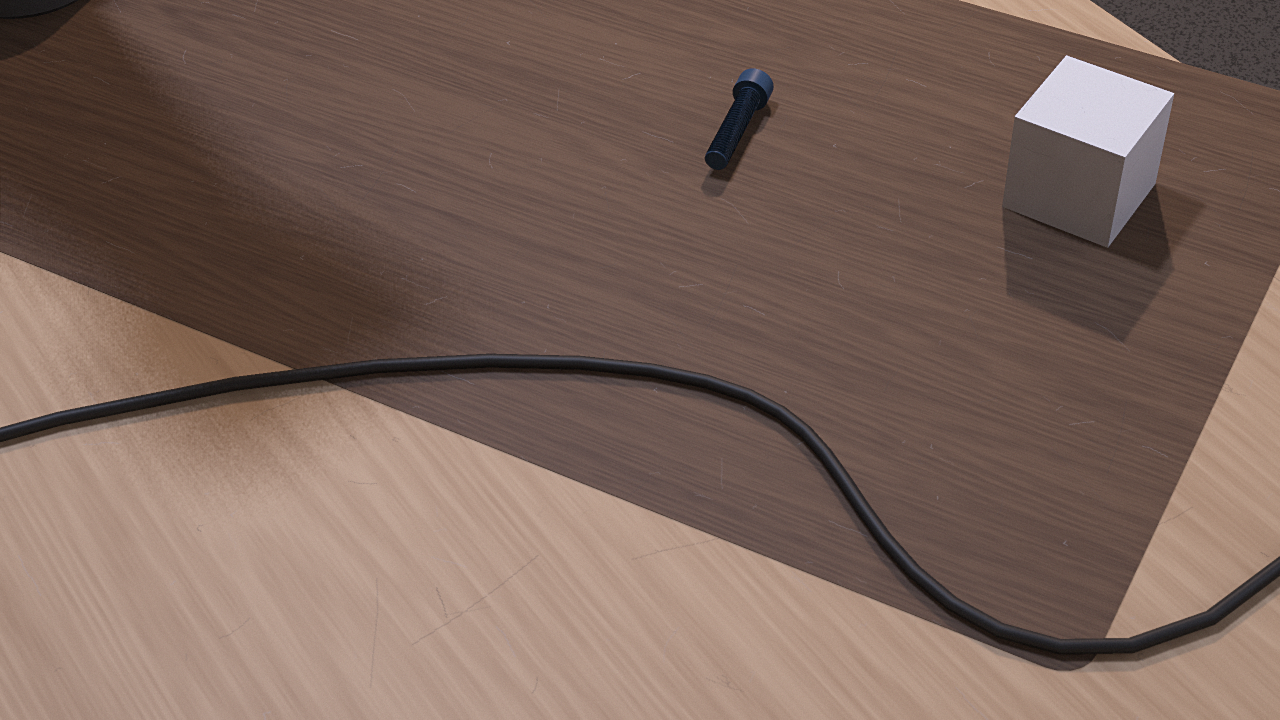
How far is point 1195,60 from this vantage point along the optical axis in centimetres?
215.0

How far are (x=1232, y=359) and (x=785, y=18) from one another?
266 mm

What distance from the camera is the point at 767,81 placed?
853mm

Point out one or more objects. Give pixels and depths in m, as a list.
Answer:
- block [1086,150]: 0.771 m

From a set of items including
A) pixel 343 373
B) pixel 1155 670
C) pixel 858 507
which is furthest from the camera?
pixel 343 373

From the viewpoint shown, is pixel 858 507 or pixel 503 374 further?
pixel 503 374

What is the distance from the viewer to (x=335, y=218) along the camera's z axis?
816 mm

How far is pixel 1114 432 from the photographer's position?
72.6 cm

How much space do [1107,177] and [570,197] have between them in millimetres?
212

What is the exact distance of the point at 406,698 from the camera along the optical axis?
2.138ft

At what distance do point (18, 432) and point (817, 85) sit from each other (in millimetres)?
361

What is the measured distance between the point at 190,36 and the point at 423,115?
12.3 cm

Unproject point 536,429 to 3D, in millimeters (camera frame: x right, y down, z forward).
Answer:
(-37, 25, 733)

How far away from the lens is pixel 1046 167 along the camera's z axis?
31.00 inches

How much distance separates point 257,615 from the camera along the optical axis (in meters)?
0.676

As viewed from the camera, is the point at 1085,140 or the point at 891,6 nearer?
the point at 1085,140

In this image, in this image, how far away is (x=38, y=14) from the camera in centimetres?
91.6

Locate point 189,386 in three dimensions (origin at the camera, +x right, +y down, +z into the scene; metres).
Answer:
(-0.165, 0.010, 0.744)
